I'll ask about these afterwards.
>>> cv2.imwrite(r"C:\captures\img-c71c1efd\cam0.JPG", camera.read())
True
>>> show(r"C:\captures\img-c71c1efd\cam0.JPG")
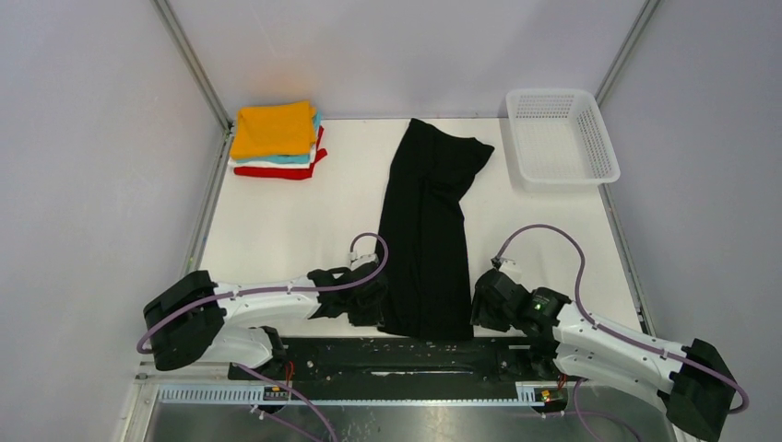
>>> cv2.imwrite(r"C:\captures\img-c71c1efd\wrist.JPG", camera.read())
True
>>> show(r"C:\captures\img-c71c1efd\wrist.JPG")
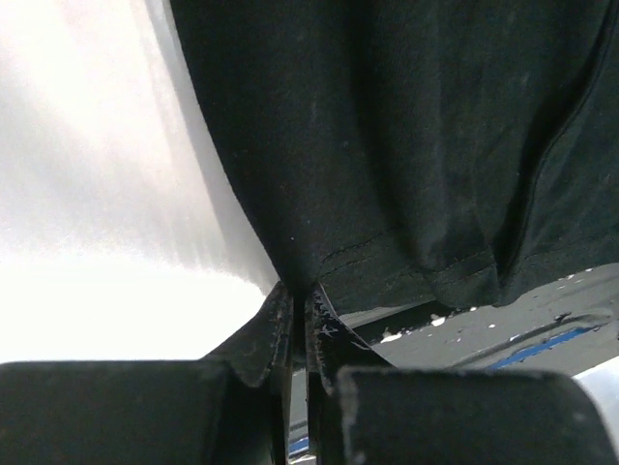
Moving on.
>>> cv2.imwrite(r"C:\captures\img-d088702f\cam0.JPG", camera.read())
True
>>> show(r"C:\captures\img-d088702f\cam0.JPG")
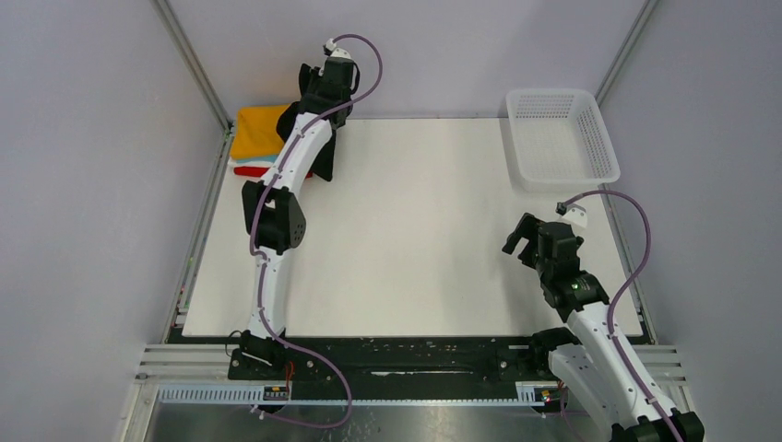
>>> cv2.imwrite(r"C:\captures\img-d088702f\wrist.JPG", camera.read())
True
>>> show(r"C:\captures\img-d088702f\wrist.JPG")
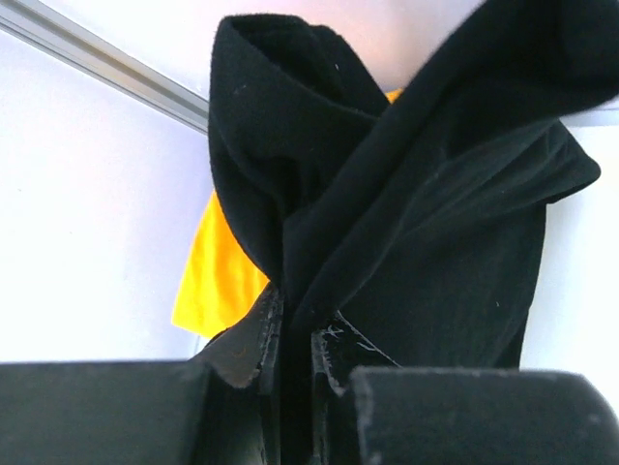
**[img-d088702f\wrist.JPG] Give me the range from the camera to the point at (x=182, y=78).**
approximately 451 mm

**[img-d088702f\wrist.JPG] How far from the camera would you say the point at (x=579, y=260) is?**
approximately 297 mm

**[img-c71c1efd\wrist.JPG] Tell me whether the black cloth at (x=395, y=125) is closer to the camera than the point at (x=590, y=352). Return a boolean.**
true

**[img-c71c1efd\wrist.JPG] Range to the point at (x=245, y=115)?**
approximately 112 mm

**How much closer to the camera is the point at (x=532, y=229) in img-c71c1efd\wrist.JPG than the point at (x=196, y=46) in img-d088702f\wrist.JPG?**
178 mm

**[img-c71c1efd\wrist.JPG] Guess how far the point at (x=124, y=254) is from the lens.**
approximately 121 mm

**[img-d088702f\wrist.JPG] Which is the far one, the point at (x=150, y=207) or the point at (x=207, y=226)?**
the point at (x=150, y=207)

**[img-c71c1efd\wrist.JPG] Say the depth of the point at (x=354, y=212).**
approximately 148 mm

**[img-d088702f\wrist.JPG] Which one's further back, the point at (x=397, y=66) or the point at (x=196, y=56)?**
the point at (x=196, y=56)

